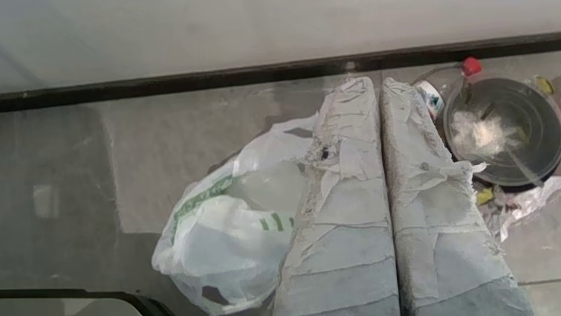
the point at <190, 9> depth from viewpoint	63 centimetres
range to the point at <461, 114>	69 centimetres
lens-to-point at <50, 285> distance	77 centimetres
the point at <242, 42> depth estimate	71 centimetres
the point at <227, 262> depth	58 centimetres
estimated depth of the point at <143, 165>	80 centimetres
